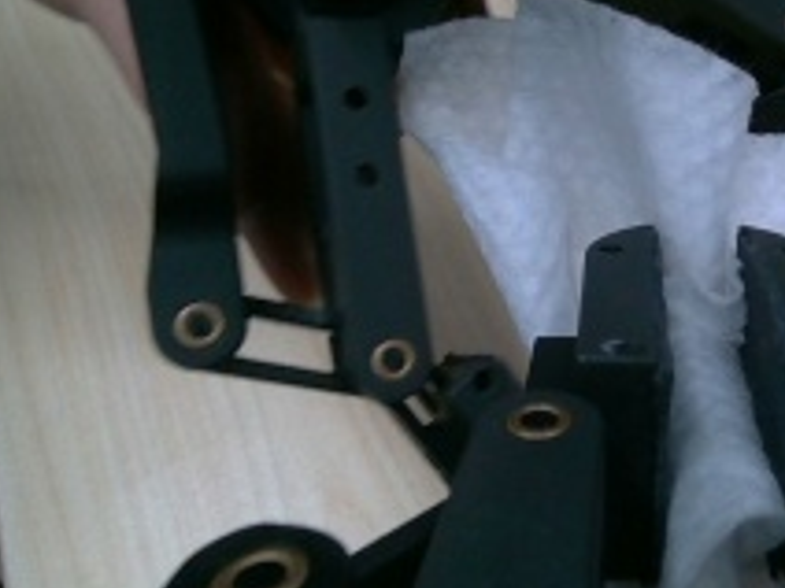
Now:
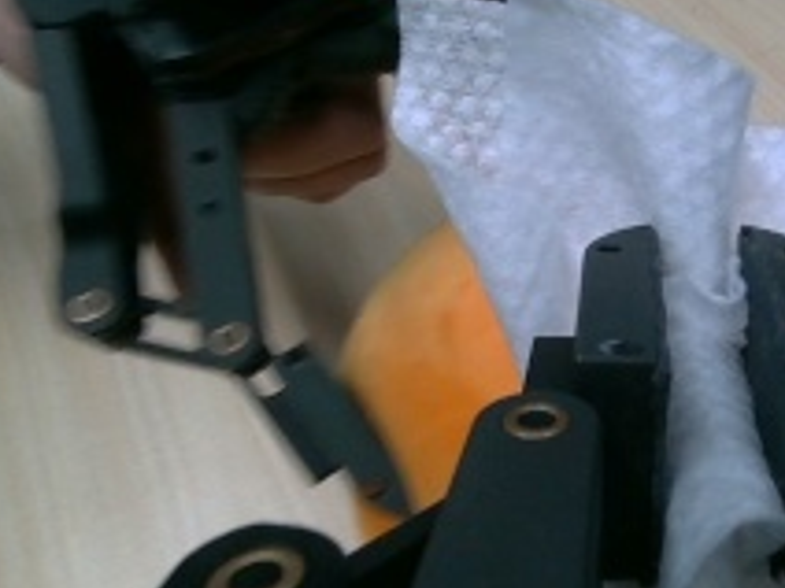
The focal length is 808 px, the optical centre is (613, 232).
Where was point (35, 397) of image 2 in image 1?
[96, 324]
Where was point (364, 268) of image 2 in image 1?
[450, 205]
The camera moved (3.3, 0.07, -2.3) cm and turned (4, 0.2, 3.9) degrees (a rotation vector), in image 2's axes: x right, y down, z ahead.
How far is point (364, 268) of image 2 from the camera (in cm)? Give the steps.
Match in image 1: (450, 205)
Lens distortion: small
Without the rotation = (450, 205) rotated by (-4, -0.2, -3.9) degrees = (447, 273)
Shift in x = 447 - 364 = 83 px
Pixels from centre = 447 - 613 = -166 px
Depth = (focal length * move right - pixels from centre * move ahead) / shift = (808 * 3.3 - (-166) * (-2.3)) / 83 = (2666.4 - 381.8) / 83 = 2284.6 / 83 = 27.5 cm
